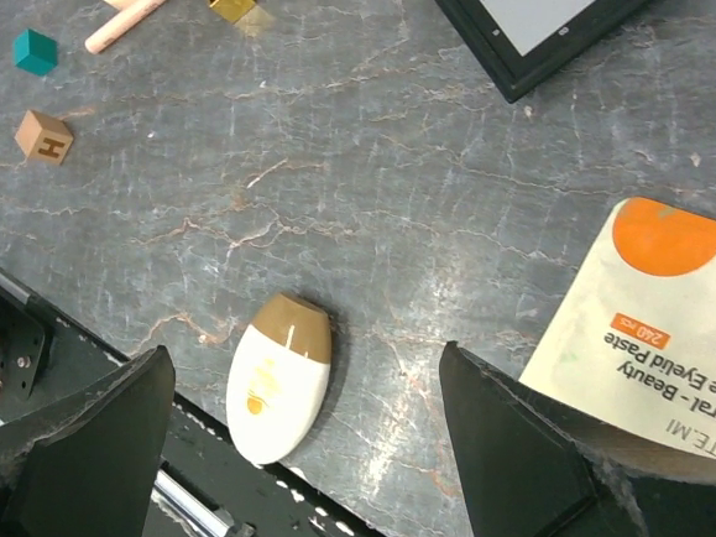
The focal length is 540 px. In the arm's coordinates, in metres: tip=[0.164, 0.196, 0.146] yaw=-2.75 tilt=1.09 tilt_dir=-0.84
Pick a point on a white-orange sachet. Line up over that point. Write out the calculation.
White-orange sachet: pixel (705, 328)
Spot straight below the gripper: (459, 357)
Gap right in the picture ≈ 0.100 m
Gap up in the picture ≈ 0.011 m
Picture right, in the arm's axes = (cos(yaw), sin(yaw)) = (cos(-2.75), sin(-2.75)) = (-0.924, -0.382)
Picture up, in the arm's axes = (-sin(yaw), cos(yaw)) = (0.382, -0.924)
Move = gap right × picture right + gap up × picture up = 0.100 × (-0.924, -0.382) + 0.011 × (0.382, -0.924) = (-0.088, -0.048) m
New position = tip + move = (0.164, 0.196) + (-0.088, -0.048) = (0.076, 0.148) m
Distance to move = √((-0.088)² + (-0.048)²) = 0.100 m
Lined up already (within 0.02 m)? 0.100 ≥ 0.02, so no
